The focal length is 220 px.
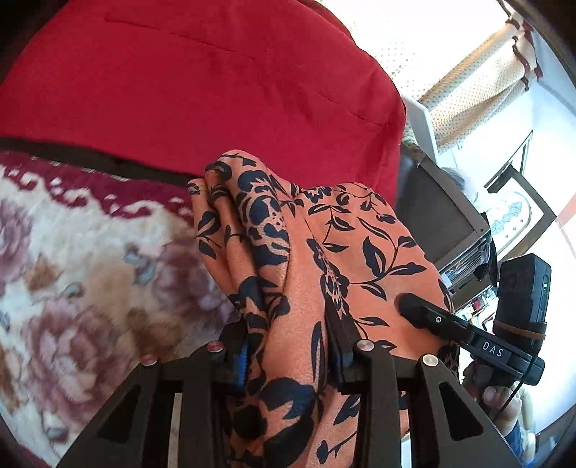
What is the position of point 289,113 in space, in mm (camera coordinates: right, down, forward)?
(7, -278, 406)

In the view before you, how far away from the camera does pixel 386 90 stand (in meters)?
0.487

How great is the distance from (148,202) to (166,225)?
55 millimetres

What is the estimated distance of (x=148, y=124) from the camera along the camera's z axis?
0.926 feet

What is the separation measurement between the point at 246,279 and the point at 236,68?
41.8 cm

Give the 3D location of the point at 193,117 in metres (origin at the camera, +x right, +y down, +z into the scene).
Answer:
(-0.165, -0.227, 0.320)

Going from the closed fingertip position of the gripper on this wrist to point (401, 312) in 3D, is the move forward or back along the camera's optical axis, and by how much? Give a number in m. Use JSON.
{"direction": "forward", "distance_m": 0.037}

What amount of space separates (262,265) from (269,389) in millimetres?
60

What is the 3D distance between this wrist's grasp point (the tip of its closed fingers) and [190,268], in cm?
15.3

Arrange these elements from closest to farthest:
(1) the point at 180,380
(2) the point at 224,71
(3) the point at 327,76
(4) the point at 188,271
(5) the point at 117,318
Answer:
(1) the point at 180,380, (5) the point at 117,318, (4) the point at 188,271, (2) the point at 224,71, (3) the point at 327,76

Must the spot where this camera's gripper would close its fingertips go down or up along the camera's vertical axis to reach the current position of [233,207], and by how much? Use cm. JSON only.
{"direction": "up", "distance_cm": 5.8}

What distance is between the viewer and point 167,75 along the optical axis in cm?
25.9

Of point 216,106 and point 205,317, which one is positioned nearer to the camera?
point 205,317

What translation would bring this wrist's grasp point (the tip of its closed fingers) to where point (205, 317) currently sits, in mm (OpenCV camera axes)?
(-82, 38, 76)

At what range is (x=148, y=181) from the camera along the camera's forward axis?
30.7 centimetres

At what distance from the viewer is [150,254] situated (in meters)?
0.226

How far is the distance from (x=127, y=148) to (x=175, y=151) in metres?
0.092

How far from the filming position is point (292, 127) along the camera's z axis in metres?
0.421

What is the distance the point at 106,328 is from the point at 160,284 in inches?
3.20

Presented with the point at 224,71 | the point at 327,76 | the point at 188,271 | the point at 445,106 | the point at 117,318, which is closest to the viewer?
the point at 117,318

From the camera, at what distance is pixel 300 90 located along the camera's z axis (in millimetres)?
394

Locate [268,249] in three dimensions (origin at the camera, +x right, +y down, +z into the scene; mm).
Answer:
(-9, 2, 113)

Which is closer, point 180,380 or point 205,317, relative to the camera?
point 180,380

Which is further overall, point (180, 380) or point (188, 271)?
point (188, 271)

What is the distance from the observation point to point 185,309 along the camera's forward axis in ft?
0.672

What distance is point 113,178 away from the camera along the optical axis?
277 millimetres

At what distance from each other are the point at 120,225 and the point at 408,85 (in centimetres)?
109.7
